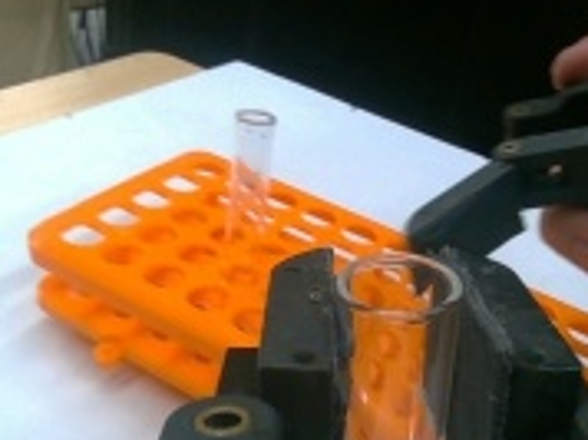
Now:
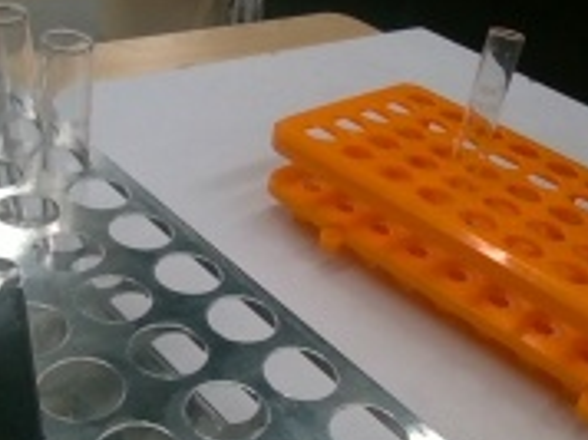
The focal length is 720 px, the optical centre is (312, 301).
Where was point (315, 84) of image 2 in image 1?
[115, 147]
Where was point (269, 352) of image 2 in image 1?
out of view
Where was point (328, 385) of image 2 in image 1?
out of view
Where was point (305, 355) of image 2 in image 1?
out of view
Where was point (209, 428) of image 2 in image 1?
out of view
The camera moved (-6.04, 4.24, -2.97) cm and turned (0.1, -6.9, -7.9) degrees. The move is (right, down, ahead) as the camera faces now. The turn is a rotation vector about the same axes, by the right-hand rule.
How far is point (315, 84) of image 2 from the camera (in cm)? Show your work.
Match in image 1: (115, 147)
Lens distortion: small
Corrected for the turn = (115, 147) rotated by (-0.1, 6.9, 7.9) degrees = (228, 133)
Parallax in x = 228 - 315 = -87 px
Pixels from centre = 228 - 312 = -84 px
Depth = (focal length * move right - pixels from centre * move ahead) / parallax = (720 * (-6.04) - (-84) * (-2.97)) / (-87) = (-4348.8 - 249.48) / (-87) = -4598.28 / (-87) = 52.9 cm
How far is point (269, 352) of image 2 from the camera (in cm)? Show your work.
Match in image 1: out of view, so can't triangulate
Depth: about 18.2 cm
